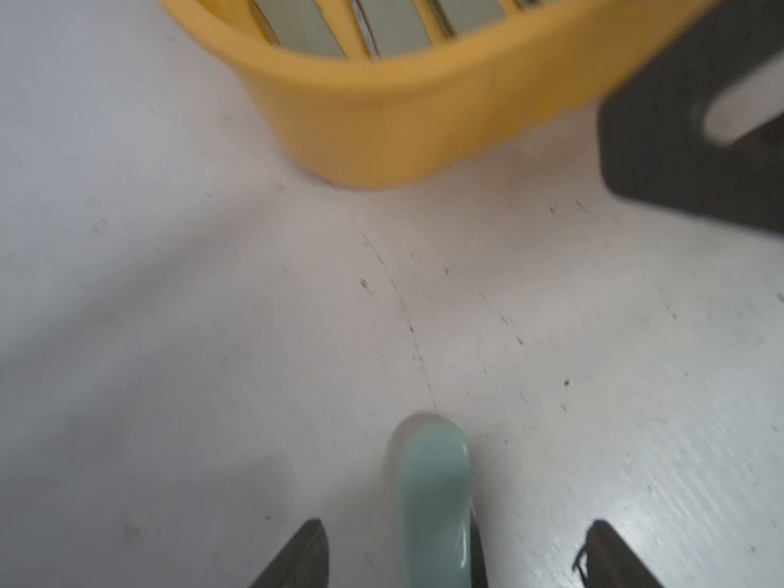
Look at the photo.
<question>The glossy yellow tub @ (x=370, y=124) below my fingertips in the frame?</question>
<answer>Nope.</answer>
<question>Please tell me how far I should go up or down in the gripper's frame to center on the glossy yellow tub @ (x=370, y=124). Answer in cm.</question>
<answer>Up 7.7 cm.</answer>
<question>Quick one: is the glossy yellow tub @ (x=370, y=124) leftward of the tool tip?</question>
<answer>Yep.</answer>
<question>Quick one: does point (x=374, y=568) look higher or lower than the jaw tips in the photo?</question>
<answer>Lower.</answer>
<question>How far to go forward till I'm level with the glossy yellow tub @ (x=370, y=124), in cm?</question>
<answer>5.2 cm.</answer>
